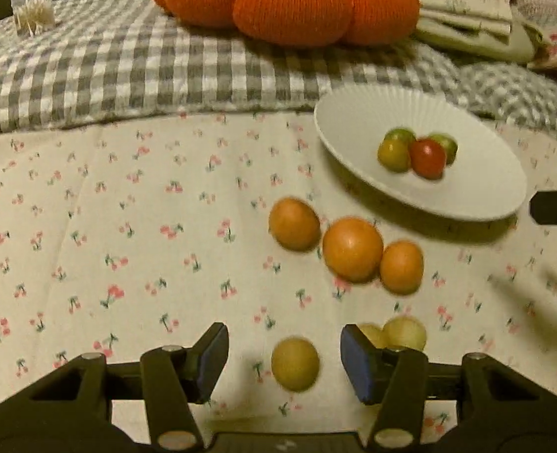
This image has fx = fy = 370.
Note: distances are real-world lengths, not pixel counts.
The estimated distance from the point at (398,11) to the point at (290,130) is 8.1 inches.
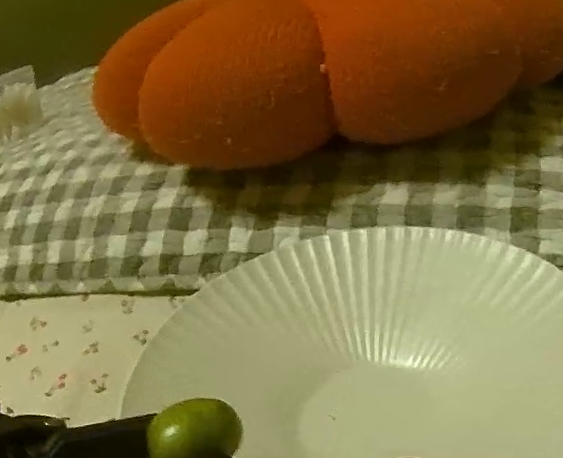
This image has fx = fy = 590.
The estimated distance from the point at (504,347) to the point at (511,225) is 3.4 inches.
